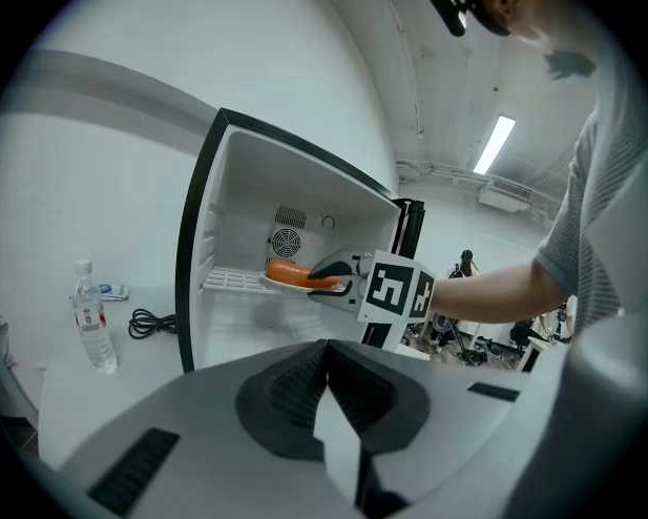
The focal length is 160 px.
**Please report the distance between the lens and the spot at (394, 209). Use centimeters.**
35.6 centimeters

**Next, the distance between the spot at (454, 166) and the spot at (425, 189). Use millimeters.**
878 millimeters

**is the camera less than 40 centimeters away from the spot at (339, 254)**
Yes

